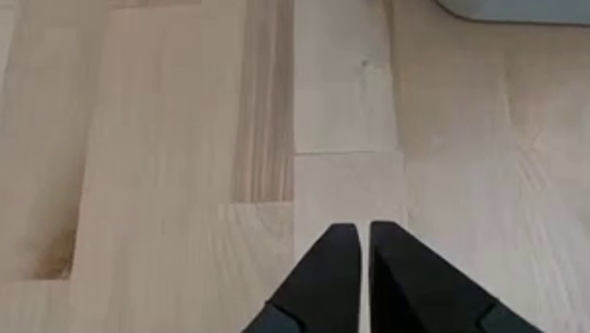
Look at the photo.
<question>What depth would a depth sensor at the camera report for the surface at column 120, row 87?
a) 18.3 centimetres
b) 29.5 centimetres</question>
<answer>b</answer>
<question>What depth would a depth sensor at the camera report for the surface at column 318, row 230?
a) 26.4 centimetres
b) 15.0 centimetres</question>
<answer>a</answer>
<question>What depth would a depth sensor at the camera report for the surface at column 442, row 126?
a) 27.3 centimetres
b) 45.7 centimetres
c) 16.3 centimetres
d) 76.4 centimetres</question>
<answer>a</answer>
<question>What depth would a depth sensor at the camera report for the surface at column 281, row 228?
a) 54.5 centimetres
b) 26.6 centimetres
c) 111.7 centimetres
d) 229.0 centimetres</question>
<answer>b</answer>
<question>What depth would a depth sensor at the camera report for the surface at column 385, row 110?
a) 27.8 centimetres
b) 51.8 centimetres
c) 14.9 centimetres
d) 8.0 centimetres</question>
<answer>a</answer>
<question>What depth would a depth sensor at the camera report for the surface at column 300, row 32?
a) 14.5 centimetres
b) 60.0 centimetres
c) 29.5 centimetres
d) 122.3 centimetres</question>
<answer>c</answer>
